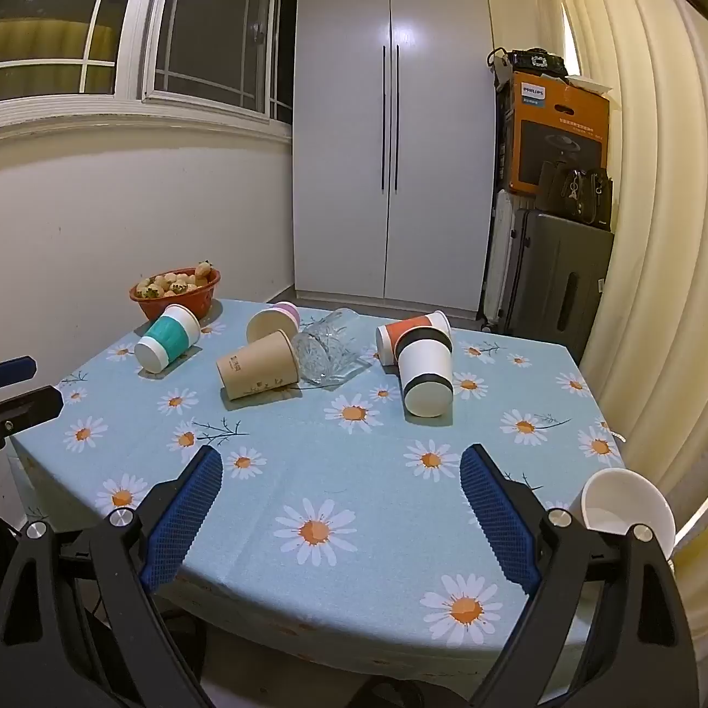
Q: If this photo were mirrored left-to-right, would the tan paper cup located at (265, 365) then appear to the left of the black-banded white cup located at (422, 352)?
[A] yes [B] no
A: [B] no
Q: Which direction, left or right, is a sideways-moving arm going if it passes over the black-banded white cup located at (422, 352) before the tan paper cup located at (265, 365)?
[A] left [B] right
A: [A] left
